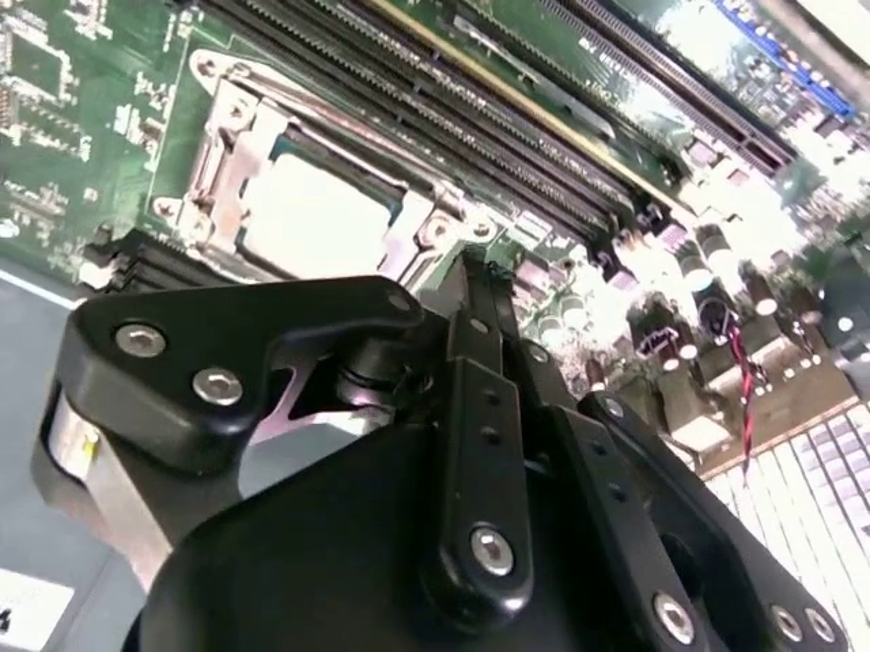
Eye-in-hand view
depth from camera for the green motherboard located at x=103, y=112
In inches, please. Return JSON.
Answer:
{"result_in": 6.5}
